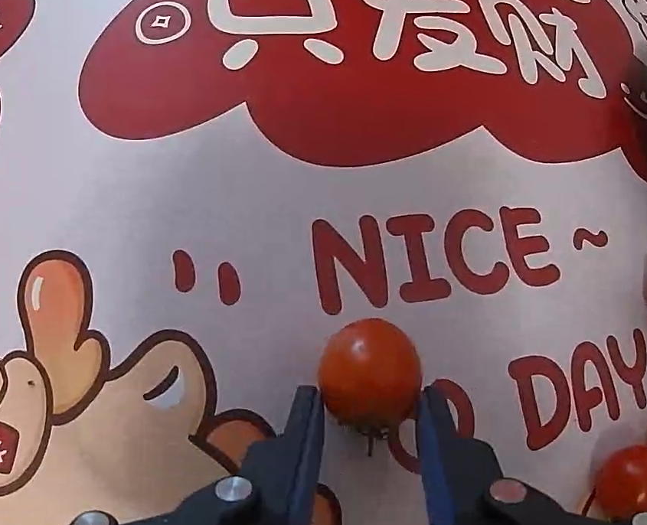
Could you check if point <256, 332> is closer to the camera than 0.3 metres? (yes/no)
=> yes
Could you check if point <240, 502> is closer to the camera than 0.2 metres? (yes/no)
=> yes
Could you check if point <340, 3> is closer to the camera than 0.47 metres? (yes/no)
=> yes
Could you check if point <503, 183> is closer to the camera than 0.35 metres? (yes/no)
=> yes
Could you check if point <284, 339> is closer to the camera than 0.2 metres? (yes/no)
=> yes
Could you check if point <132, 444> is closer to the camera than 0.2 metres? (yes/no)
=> yes
